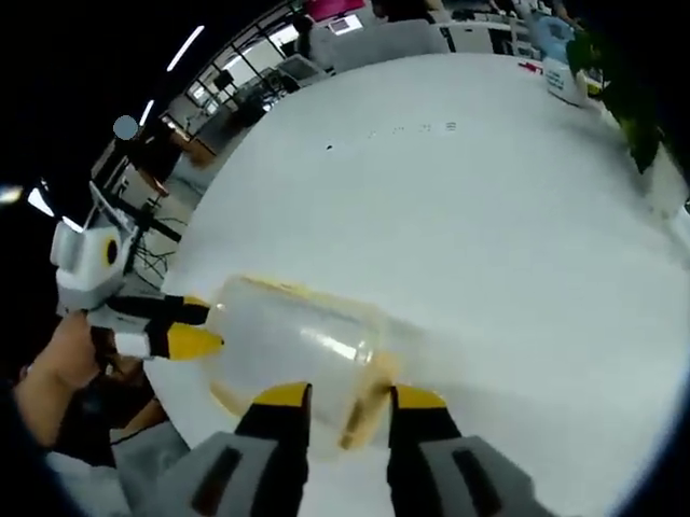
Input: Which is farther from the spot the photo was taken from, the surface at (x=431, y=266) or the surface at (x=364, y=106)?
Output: the surface at (x=364, y=106)
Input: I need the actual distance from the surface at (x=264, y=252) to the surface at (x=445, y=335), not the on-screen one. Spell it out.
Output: two hundred fifty-nine millimetres
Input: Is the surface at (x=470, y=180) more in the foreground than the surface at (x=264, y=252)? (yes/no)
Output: yes
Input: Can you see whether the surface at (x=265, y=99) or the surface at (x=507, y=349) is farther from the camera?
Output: the surface at (x=265, y=99)
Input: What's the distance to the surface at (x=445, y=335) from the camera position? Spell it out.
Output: one hundred seventy millimetres
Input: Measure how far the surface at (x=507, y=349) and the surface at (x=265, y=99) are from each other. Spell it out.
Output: four thousand eight hundred sixteen millimetres
